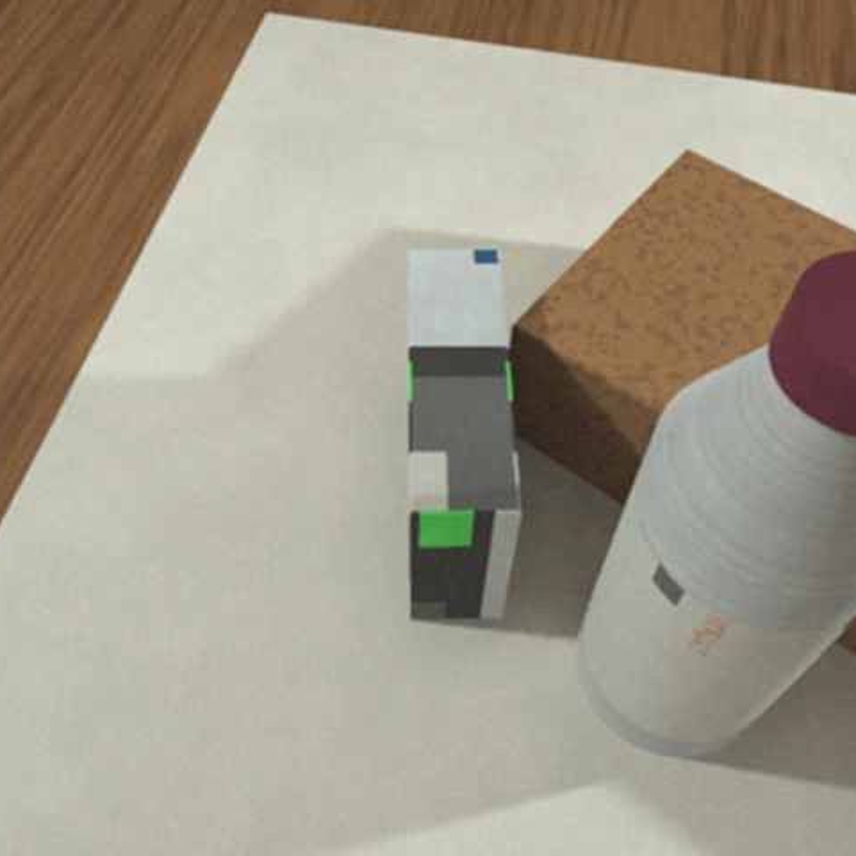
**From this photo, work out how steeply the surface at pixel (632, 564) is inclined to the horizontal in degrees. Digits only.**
90

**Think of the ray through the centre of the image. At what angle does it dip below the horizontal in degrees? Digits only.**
56

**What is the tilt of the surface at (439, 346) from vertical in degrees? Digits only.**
90

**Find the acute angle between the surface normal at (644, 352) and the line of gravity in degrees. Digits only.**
0

